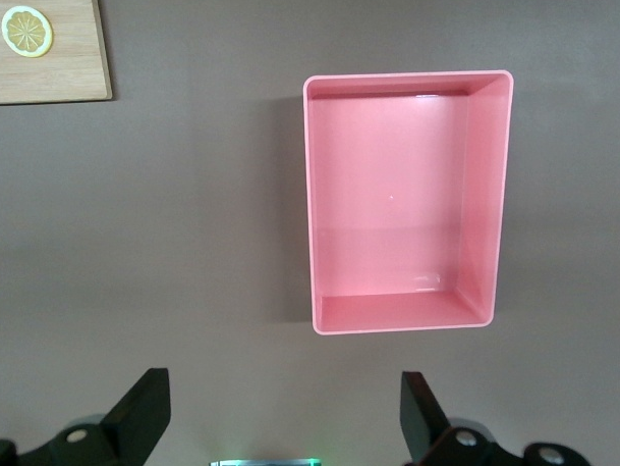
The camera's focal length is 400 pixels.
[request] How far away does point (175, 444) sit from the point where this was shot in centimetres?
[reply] 68.1 cm
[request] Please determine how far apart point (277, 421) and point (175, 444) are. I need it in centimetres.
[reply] 18.3 cm
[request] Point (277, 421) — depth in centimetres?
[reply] 67.3 cm
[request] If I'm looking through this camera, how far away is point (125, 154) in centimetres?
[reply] 55.6 cm
